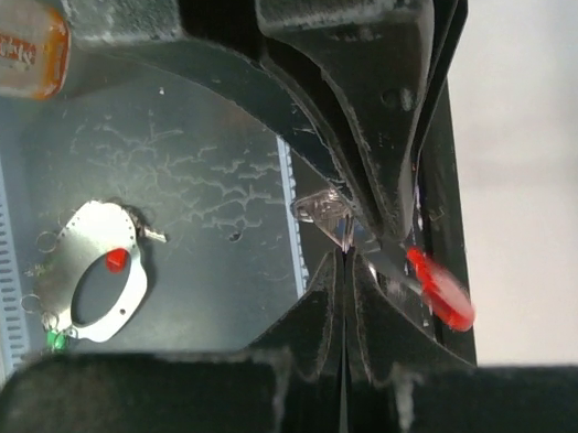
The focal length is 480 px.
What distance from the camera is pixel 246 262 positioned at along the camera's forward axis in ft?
1.592

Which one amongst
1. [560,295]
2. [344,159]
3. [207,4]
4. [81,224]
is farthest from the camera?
[81,224]

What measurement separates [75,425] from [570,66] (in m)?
0.447

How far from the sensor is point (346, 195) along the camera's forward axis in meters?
0.142

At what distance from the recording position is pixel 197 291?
0.508 metres

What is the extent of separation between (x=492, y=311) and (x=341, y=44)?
1.332ft

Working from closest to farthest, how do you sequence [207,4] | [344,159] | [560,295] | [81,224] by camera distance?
[207,4], [344,159], [560,295], [81,224]

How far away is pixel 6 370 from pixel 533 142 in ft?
2.078

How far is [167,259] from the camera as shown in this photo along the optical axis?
515mm

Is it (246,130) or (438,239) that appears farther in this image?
(246,130)

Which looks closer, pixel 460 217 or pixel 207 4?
pixel 207 4

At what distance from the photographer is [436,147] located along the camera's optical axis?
1.380 feet

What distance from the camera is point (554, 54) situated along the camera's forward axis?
0.376m

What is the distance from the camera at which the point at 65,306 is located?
55.9 cm

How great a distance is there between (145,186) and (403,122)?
0.450 meters

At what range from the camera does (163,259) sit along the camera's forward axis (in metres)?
0.517

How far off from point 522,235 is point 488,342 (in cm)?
10.4

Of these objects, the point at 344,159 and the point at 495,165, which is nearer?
the point at 344,159

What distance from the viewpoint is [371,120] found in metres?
0.101

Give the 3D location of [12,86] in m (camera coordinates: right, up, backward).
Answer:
(-0.258, 0.123, -0.478)

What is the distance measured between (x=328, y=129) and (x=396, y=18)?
0.165ft

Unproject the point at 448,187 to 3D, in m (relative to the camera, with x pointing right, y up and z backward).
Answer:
(0.146, 0.026, -0.420)

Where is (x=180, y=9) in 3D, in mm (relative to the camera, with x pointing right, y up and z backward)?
(-15, 30, -70)
